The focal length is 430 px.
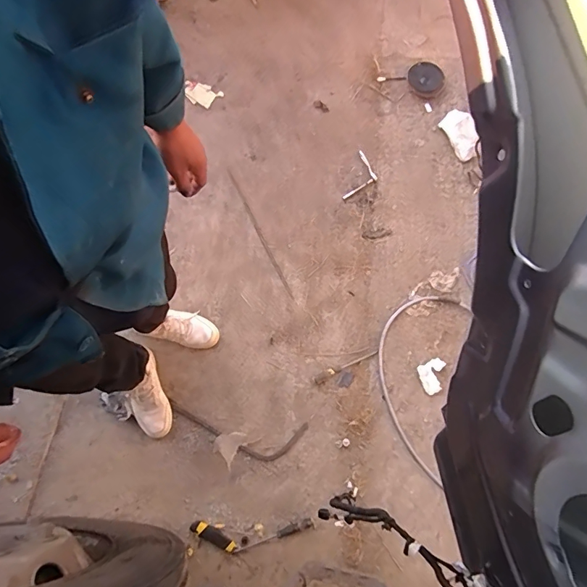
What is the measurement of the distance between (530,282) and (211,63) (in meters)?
1.765

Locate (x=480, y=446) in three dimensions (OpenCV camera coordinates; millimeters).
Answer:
(200, 162, 452)

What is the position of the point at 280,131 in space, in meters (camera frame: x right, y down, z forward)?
(-0.050, -0.643, 1.691)

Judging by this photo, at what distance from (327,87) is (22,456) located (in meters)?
1.738

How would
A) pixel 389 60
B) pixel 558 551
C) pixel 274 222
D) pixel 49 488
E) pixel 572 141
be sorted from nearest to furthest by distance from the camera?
1. pixel 558 551
2. pixel 572 141
3. pixel 49 488
4. pixel 274 222
5. pixel 389 60

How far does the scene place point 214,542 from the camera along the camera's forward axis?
126.9 centimetres

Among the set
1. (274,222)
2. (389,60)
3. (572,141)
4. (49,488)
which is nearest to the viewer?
(572,141)

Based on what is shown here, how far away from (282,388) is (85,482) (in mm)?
653

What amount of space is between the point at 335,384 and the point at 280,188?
76.0cm

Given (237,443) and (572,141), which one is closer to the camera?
(572,141)

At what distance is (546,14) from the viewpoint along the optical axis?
392 millimetres

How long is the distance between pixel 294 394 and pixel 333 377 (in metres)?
0.145

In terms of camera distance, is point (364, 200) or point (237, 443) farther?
point (364, 200)

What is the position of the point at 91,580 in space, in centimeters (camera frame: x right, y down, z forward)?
(-36.3, 51.6, 76.5)

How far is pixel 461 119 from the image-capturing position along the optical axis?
1668mm

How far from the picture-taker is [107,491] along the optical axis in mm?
1274

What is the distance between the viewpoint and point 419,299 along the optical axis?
1.516m

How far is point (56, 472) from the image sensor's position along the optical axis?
1277mm

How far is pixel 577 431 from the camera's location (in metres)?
0.309

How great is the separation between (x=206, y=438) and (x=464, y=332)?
0.934 meters

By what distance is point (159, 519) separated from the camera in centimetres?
125.6

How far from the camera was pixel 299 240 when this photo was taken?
5.172ft

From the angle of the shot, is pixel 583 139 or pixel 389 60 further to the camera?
pixel 389 60
